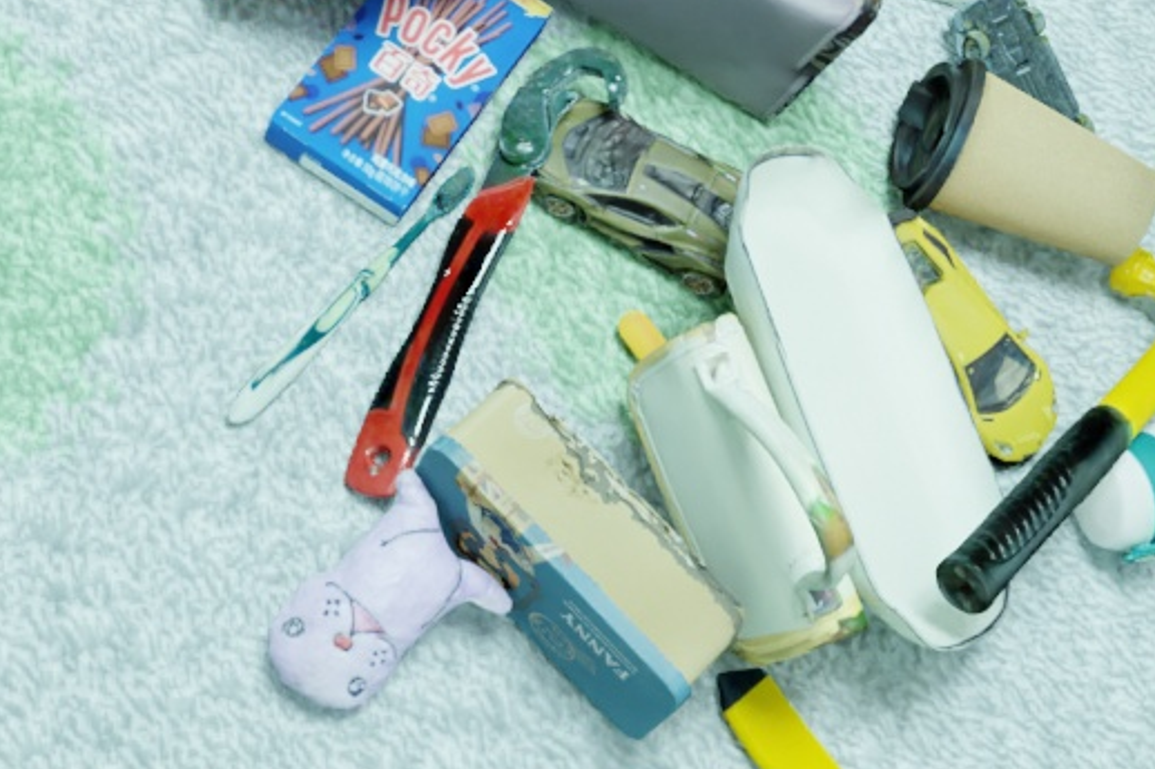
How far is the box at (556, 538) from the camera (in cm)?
97.6
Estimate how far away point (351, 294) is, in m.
1.031
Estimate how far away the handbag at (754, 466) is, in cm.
96.8
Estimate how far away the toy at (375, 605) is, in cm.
95.8
